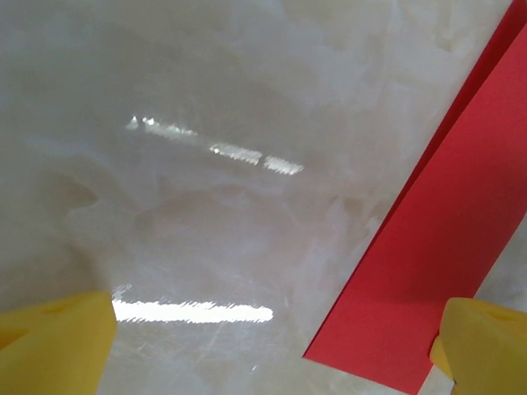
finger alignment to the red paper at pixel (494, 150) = right by 108 mm, up by 9 mm
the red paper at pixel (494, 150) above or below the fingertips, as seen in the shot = above
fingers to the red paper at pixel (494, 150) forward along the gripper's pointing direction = 97 mm
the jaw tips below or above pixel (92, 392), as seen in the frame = above
